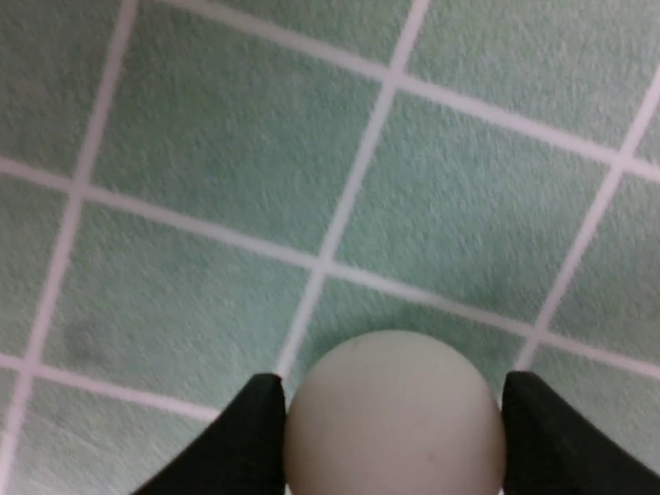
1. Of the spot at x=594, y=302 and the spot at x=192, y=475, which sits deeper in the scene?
My answer is the spot at x=594, y=302.
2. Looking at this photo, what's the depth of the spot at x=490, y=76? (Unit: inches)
The depth is 4.8 inches.
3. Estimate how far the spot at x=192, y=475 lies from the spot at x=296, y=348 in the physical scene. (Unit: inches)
2.1 inches
